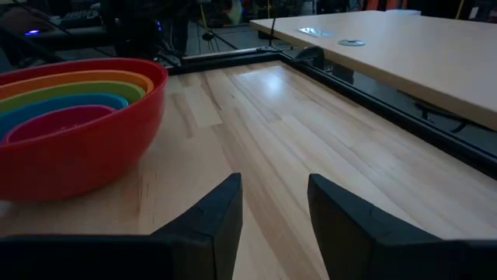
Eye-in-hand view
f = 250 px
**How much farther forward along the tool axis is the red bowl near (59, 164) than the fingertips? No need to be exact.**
10 centimeters.

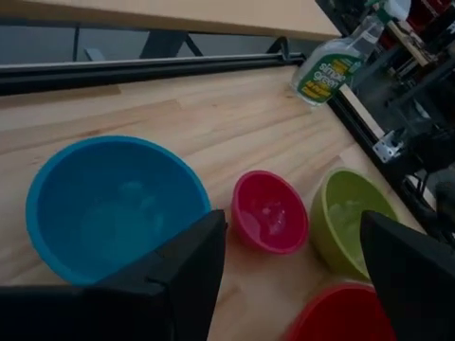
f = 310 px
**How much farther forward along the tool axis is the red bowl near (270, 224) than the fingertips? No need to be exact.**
28 centimeters.

